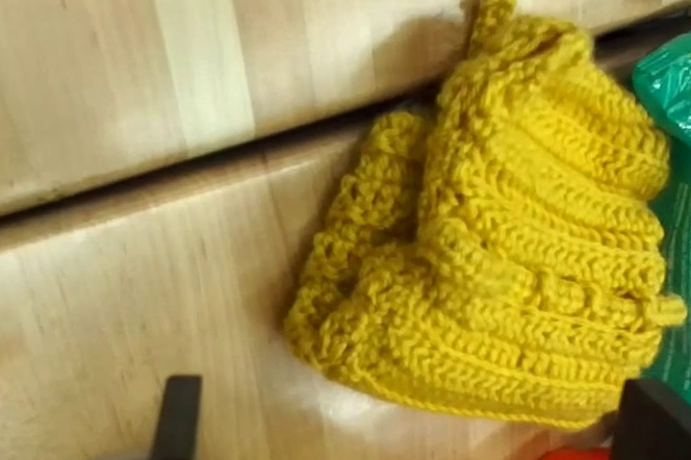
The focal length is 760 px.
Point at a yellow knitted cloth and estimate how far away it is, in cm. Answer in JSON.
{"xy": [481, 310], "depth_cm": 27.7}
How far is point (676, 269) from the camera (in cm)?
34.9
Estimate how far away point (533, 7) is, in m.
0.317
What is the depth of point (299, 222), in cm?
29.5
